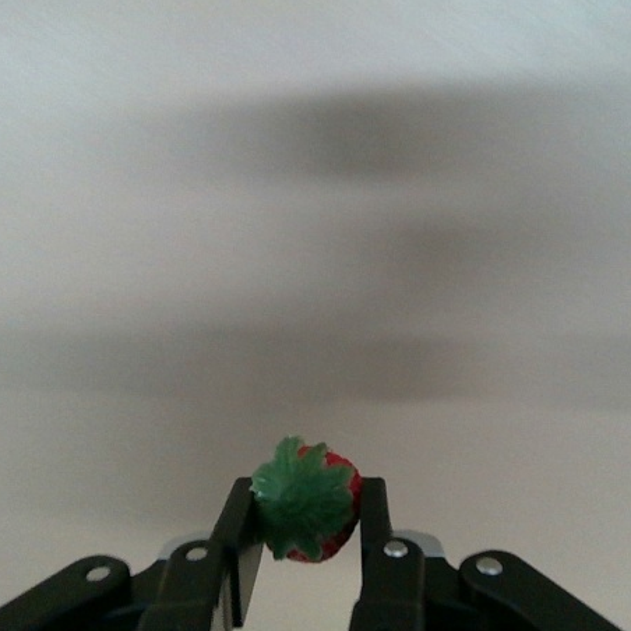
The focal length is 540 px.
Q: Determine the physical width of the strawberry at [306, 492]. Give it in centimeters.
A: around 2.8 centimeters
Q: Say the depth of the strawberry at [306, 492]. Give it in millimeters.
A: around 139 millimeters
